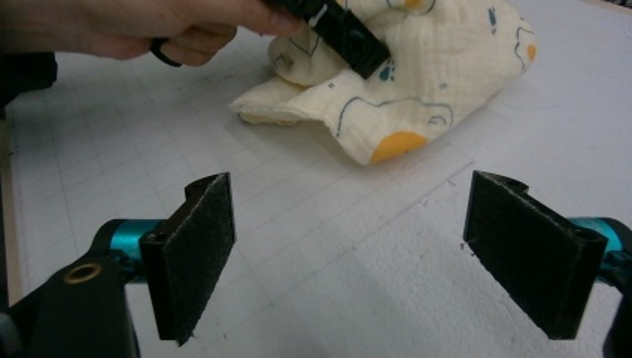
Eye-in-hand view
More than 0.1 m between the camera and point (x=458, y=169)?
Yes
